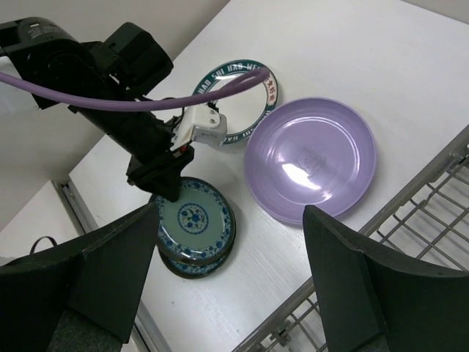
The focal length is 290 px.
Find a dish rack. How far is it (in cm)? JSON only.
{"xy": [423, 221], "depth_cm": 37.3}
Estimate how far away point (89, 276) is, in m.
0.083
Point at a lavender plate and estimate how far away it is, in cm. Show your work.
Location: (311, 152)
Edge pixels: (245, 173), (374, 145)
Span in the image = sqrt((374 - 245)^2 + (173 - 145)^2) = 132 px
Real span ≈ 19.8 cm
Distance = focal length * real span / span in the image = 290 * 19.8 / 132 = 43.5 cm
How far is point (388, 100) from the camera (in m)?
0.445
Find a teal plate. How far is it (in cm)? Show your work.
Location: (198, 224)
Edge pixels: (187, 177), (200, 264)
Span in the image = sqrt((200 - 187)^2 + (264 - 177)^2) = 88 px
Real span ≈ 13.5 cm
Distance = focal length * real span / span in the image = 290 * 13.5 / 88 = 44.5 cm
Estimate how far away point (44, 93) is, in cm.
23.8
